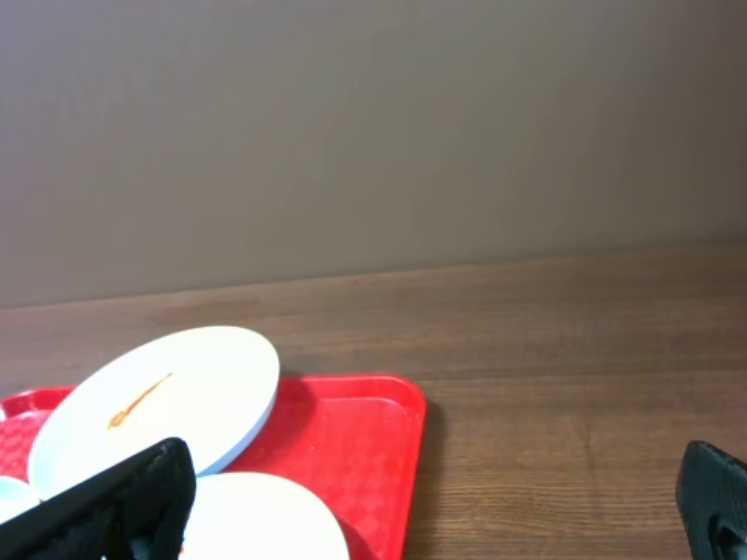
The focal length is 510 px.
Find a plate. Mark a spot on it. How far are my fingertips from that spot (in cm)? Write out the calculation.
Where the fingertips would meet: pixel (434, 463), depth: about 9.5 cm
Plate: pixel (189, 388), depth: about 43.1 cm
Ahead = object depth - fingertip depth = 43.1 - 9.5 = 33.6 cm
Right of the fingertips: about -21.1 cm
Down from the fingertips: about 6.0 cm
Straight-line distance = sqrt(ahead^2 + right^2 + down^2) = sqrt(33.6^2 + (-21.1)^2 + 6.0^2) = 40.1 cm
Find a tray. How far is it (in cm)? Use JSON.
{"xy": [338, 437], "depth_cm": 37.2}
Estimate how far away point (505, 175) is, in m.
0.584
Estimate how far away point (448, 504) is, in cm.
30.9
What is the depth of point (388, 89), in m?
0.547
